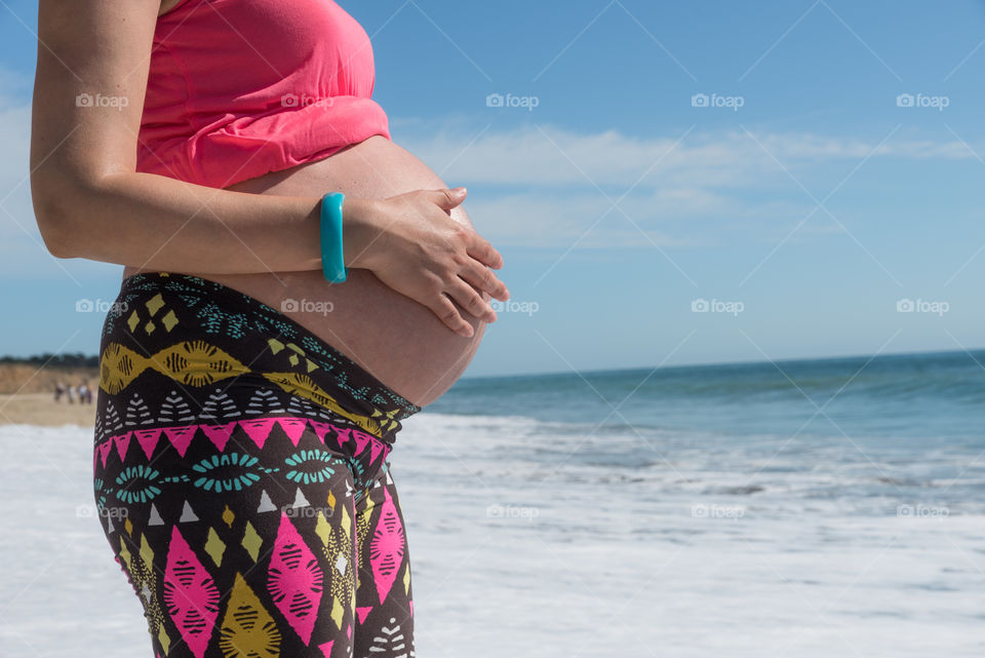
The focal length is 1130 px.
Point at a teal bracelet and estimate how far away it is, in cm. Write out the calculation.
Pixel: (331, 238)
Edges: (330, 192), (333, 282)
Size in the image = √((333 − 330)² + (282 − 192)²) = 90 px
Actual size ≈ 7.2 cm
Depth = focal length × actual size / size in the image = 1130 × 7.2 / 90 = 90.4 cm
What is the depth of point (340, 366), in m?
0.939
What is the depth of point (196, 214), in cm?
86.3
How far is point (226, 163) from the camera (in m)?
0.929
